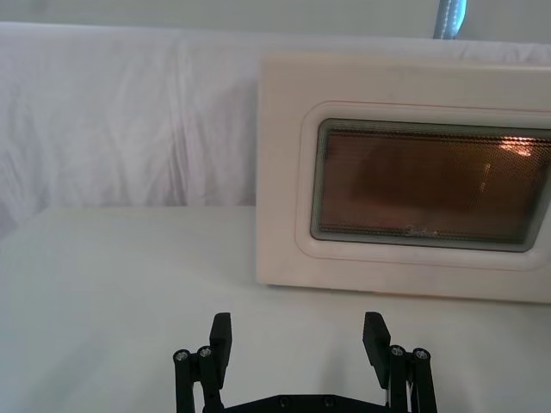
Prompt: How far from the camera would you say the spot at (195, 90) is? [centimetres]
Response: 60.9

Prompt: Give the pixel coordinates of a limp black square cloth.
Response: No limp black square cloth in this image.

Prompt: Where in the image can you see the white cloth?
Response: (130, 113)

